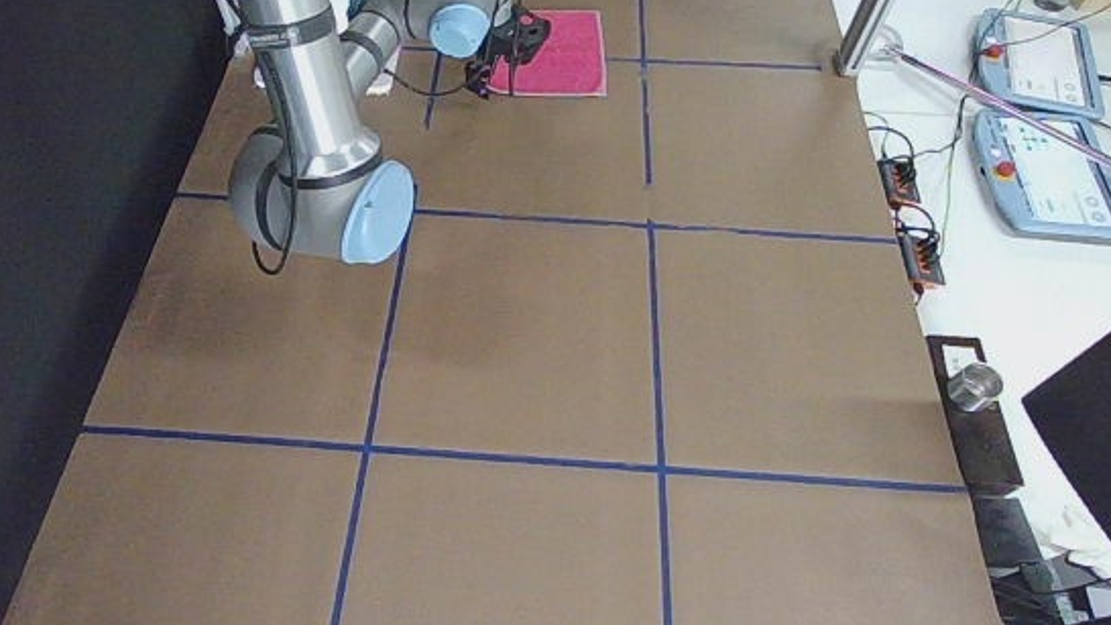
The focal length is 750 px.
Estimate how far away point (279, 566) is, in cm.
93.8
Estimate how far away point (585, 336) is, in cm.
112.2
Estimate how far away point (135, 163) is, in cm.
131.7
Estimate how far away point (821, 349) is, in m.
1.112
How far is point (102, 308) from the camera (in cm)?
124.4
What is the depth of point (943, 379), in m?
1.098
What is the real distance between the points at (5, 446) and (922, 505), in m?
1.226
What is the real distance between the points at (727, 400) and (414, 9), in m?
0.718
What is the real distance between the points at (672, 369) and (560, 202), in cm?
34.1
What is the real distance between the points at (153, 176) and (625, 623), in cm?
109.1
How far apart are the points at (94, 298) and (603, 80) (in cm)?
96.4
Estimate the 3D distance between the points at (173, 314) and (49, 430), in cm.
25.4
